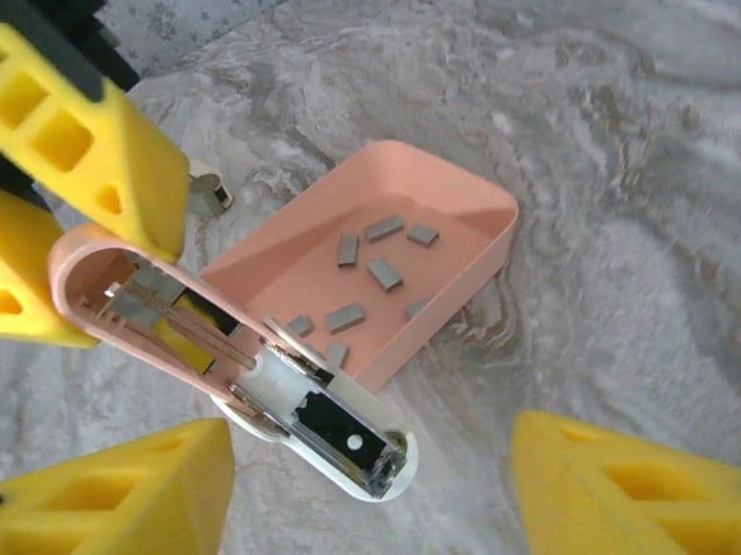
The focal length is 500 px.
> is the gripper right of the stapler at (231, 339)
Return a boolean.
True
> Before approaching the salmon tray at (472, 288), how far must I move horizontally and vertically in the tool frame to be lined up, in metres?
Right: 0.063 metres / down: 0.075 metres.
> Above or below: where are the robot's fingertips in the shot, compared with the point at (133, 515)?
Above.
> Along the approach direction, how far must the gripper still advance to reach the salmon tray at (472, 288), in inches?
7.4 inches.
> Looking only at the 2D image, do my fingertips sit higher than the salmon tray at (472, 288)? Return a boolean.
False.
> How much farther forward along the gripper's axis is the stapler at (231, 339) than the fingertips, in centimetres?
4.2 centimetres.
